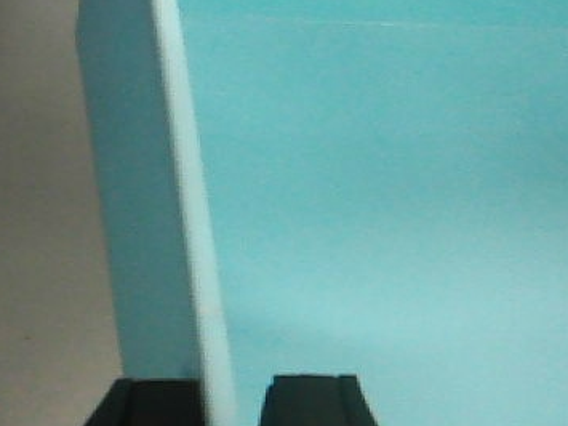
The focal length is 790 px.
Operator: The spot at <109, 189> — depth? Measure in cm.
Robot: 19.1 cm.
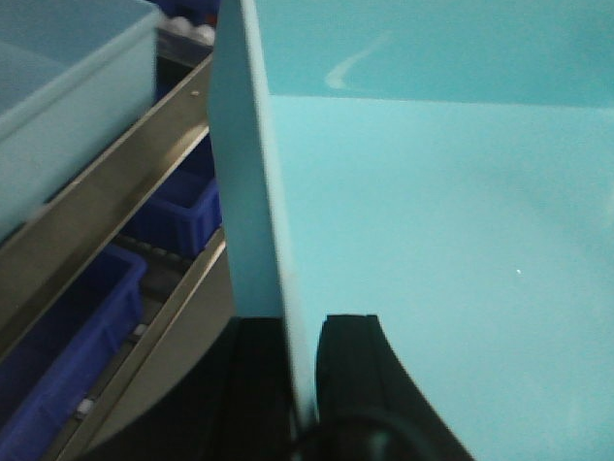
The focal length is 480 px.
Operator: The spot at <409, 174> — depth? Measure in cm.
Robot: 24.6 cm.
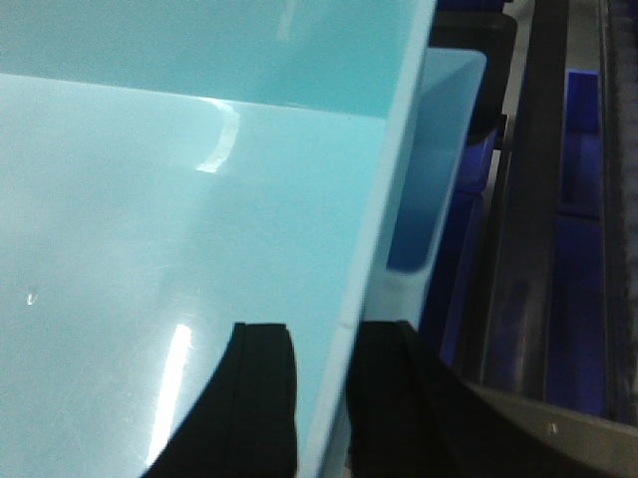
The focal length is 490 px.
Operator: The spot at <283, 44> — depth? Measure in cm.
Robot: 21.5 cm.
